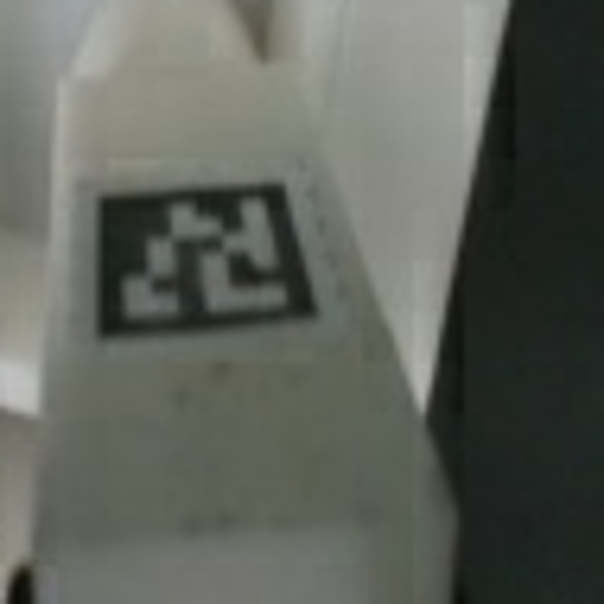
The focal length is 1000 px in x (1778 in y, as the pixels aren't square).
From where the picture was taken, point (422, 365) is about 14 cm away.
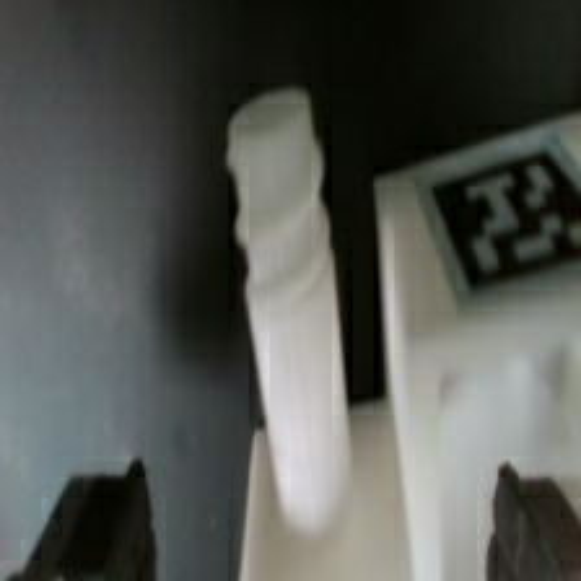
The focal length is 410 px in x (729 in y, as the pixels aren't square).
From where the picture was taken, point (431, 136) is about 8 cm away.
